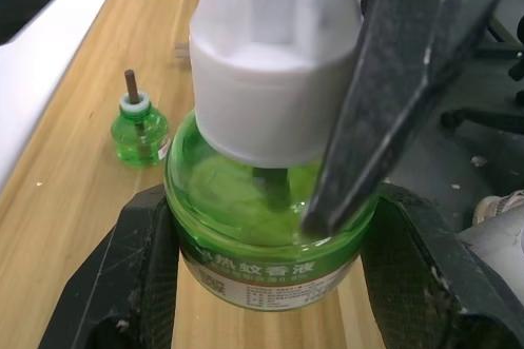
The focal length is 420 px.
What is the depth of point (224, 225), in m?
0.070
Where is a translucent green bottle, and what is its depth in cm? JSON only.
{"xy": [247, 250], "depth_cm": 7.0}
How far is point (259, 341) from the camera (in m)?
0.276
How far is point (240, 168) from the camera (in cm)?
6.8
